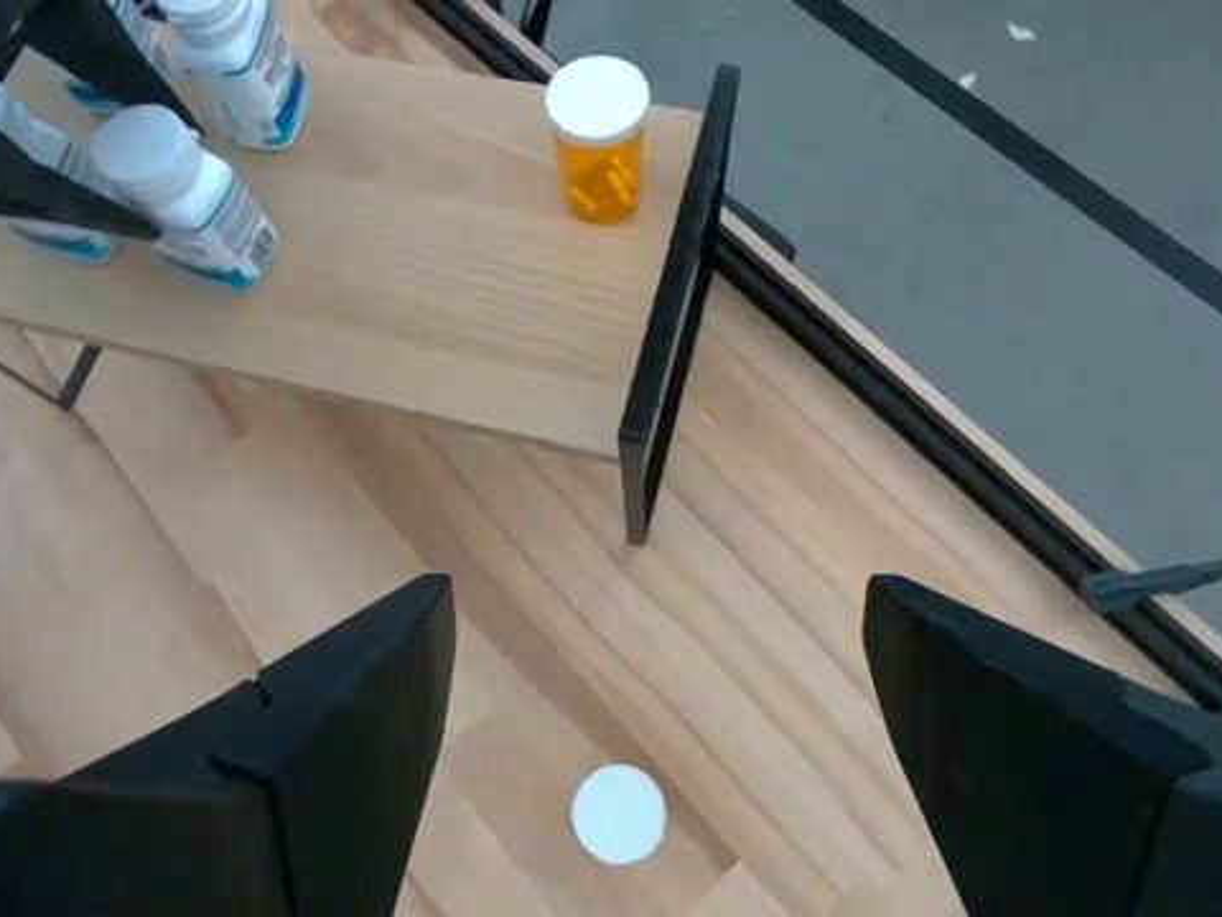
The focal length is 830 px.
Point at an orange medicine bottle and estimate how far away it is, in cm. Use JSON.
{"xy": [594, 98], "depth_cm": 35.3}
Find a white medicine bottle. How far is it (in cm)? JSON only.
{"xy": [238, 59], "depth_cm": 38.0}
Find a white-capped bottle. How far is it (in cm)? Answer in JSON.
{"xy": [171, 177], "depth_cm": 33.8}
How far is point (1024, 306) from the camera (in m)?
1.482
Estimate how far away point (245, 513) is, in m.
0.525
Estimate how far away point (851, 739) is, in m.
0.462
